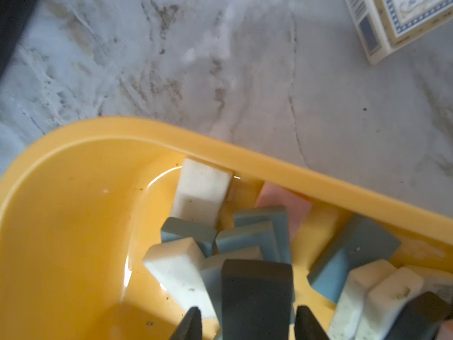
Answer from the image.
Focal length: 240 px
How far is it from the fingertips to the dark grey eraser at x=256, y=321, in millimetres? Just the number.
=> 16
